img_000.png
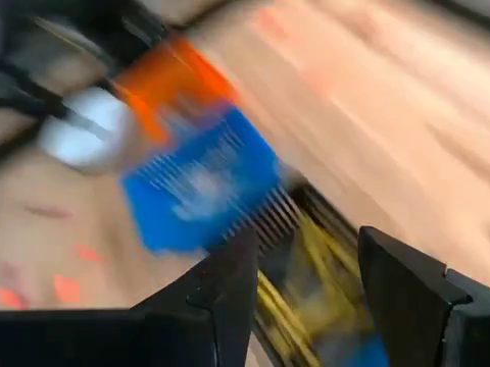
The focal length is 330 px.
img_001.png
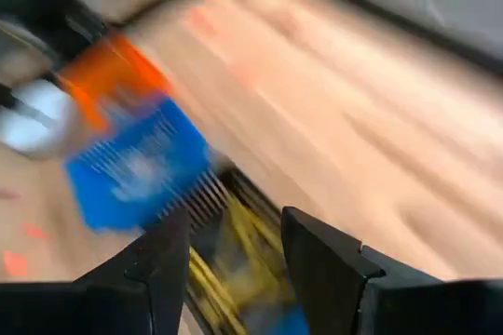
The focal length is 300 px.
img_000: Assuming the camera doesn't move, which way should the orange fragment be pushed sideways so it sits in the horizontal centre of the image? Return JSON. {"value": "right"}
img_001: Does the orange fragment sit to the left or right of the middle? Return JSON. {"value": "left"}
